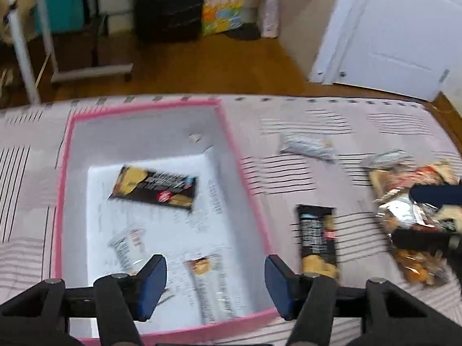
1. For someone standing behind the camera and facing the same way, is the black snack packet near (x=316, y=220) to their left or right of the black cracker packet near (x=137, y=184)?
Right
2. Does nudging the black cracker packet near (x=137, y=184) on its left side, as the camera sees it, move it closer or farther, relative to the black snack packet near (x=316, y=220)?
Closer
